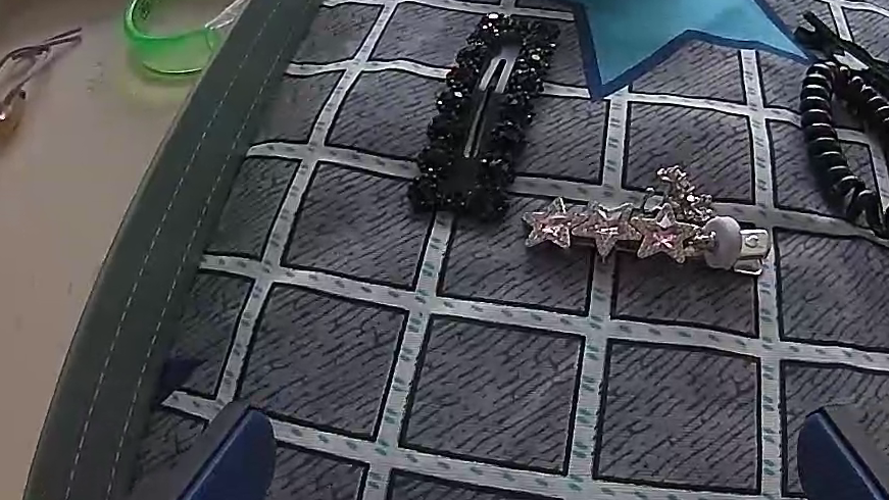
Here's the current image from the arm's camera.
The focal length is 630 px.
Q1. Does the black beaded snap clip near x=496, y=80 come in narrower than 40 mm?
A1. yes

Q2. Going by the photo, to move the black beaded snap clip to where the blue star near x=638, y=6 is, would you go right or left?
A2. right

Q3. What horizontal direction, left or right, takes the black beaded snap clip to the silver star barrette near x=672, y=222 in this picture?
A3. right

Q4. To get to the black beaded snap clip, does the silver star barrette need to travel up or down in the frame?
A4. up

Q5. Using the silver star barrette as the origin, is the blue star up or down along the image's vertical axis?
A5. up

